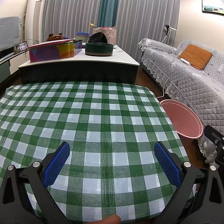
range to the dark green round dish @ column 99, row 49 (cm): 42
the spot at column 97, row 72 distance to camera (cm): 42
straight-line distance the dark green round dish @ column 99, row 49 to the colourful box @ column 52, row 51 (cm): 22
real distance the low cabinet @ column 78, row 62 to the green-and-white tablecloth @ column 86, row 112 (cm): 23
